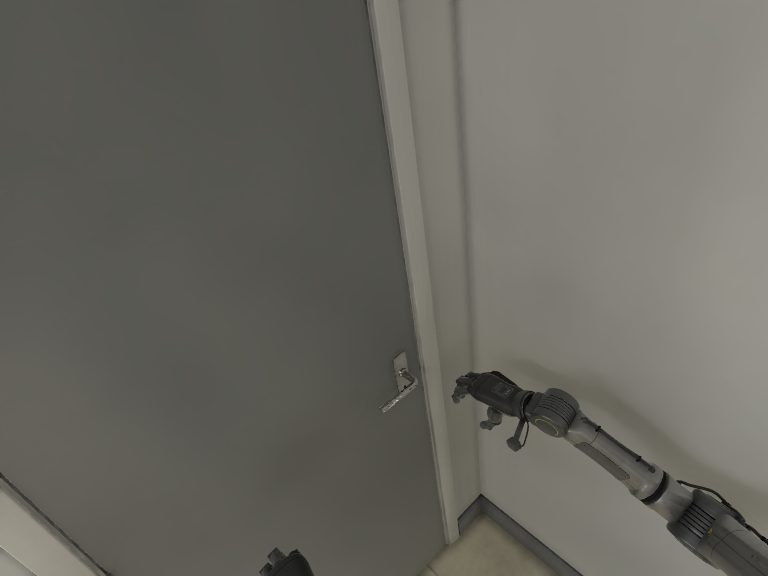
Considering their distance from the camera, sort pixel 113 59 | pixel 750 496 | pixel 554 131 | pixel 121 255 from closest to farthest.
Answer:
pixel 113 59 < pixel 121 255 < pixel 554 131 < pixel 750 496

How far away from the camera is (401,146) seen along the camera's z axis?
97.2 cm

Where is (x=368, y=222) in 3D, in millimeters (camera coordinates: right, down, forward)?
(-31, -131, 1010)

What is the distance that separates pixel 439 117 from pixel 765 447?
873 mm

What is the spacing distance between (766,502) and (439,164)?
932 mm

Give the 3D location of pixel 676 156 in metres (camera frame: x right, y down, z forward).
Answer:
(0.453, -0.204, 0.784)

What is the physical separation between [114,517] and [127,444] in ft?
0.483

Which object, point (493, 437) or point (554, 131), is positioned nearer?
point (554, 131)

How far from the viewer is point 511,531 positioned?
6.233 ft

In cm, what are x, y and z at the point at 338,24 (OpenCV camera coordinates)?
(-7.2, -41.7, 80.1)

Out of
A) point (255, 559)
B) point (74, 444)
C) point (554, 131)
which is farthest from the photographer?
point (255, 559)

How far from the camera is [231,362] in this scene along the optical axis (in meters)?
0.911

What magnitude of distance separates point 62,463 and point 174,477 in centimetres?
20.4

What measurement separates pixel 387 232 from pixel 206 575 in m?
0.827

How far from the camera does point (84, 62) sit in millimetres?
597

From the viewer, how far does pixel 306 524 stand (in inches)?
49.54

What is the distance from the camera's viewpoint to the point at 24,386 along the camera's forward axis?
0.689m

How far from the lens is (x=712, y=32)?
0.670 m

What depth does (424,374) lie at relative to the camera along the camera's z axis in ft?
4.444

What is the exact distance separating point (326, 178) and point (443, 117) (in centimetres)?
30.6

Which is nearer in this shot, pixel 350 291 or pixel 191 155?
pixel 191 155

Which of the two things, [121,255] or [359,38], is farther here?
[359,38]

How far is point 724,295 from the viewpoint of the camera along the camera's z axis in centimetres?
83.9
